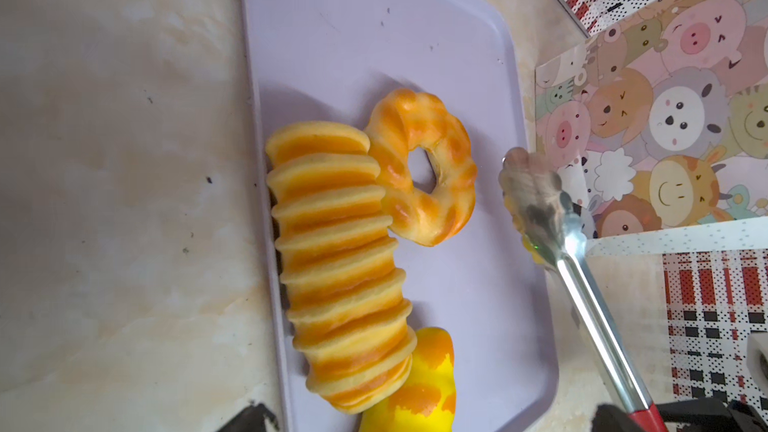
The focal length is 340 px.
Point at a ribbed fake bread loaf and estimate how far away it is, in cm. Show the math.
Pixel: (343, 279)
Edges: (310, 122), (369, 406)
Apparent span = √((369 − 310)² + (406 − 122)²) = 290 px
Actual span ≈ 14.1 cm
Distance from the camera = focal length × actual span ÷ apparent span = 340 × 14.1 ÷ 290 = 16.5 cm
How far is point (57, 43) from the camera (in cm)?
14.0
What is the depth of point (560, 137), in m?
0.38
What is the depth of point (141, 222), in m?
0.15
